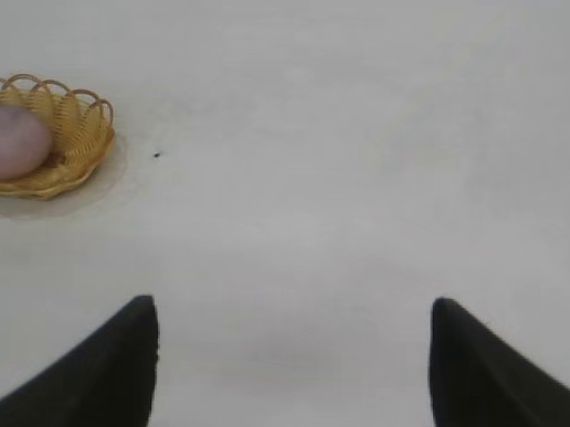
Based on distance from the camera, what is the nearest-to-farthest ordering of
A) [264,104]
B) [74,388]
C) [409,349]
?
[74,388]
[409,349]
[264,104]

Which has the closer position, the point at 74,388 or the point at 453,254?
the point at 74,388

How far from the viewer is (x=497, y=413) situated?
0.088 metres

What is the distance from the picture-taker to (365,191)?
40.1 centimetres

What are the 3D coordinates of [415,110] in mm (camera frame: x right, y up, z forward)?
(107, 84, 457)

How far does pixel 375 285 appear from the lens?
359 millimetres

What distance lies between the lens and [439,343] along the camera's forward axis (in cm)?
11.4

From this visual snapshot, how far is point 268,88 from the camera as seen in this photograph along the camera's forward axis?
47.9 cm

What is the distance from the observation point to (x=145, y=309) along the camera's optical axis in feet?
0.373

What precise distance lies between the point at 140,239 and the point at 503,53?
353mm

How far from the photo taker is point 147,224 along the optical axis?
39.9cm

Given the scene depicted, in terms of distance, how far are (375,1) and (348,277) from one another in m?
0.328

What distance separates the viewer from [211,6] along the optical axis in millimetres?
571

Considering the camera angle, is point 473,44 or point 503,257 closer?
point 503,257

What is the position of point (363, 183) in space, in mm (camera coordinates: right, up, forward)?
(57, 21, 405)

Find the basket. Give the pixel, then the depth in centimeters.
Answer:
(83, 141), 43.0 centimeters

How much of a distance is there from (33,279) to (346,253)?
20.3 centimetres

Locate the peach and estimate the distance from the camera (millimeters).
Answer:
[8, 141], 397 millimeters

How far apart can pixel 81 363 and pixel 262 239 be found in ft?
0.962
